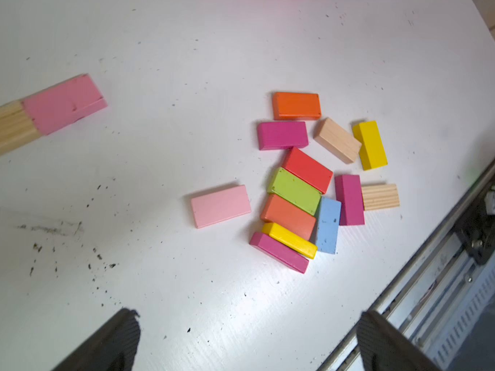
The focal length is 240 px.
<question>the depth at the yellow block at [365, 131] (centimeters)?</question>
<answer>The yellow block at [365, 131] sits about 32.2 cm away.</answer>
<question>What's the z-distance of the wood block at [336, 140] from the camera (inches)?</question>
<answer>About 12.1 in from the camera.</answer>
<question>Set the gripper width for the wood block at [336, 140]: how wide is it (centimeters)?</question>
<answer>Something like 3.3 cm.</answer>
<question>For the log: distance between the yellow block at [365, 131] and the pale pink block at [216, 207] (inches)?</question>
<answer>It comes to 8.7 in.</answer>
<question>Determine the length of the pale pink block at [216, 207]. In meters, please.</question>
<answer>That's around 0.059 m.</answer>
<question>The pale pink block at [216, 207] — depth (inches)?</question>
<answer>9.8 in, roughly.</answer>
